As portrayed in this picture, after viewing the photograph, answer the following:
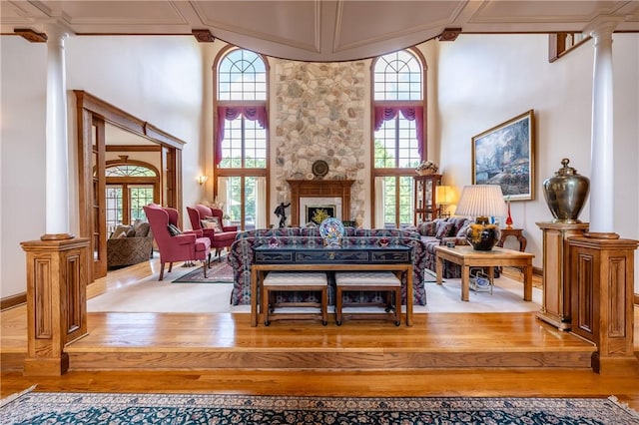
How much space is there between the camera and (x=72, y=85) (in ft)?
13.8

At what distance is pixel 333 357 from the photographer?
2305mm

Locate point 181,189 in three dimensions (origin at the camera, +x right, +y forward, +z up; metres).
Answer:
(-3.20, 7.27, 0.54)

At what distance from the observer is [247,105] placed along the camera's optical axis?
30.0 ft

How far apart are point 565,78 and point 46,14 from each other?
5840 mm

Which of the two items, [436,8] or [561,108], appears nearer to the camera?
[436,8]

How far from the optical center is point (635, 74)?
344 centimetres

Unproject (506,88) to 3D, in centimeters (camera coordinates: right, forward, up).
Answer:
(338, 567, 225)

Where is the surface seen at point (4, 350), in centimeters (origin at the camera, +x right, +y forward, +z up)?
(-234, 234, -103)

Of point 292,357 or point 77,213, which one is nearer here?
point 292,357

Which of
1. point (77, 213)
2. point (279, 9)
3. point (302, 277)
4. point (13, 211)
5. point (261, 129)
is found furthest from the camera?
point (261, 129)

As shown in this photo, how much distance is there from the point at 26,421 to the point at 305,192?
7335mm

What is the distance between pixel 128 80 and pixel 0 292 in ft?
12.3

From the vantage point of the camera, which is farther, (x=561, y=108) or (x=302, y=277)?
(x=561, y=108)

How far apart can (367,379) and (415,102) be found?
8.64 meters

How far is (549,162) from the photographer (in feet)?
15.3

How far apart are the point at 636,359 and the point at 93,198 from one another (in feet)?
20.2

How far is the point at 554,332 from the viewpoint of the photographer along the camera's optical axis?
2.61 metres

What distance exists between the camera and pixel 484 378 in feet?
7.20

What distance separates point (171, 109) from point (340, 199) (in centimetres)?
472

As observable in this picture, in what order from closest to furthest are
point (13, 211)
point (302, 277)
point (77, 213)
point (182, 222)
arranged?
point (302, 277)
point (13, 211)
point (77, 213)
point (182, 222)

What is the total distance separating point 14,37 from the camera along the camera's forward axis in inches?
136

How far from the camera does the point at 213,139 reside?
913 cm
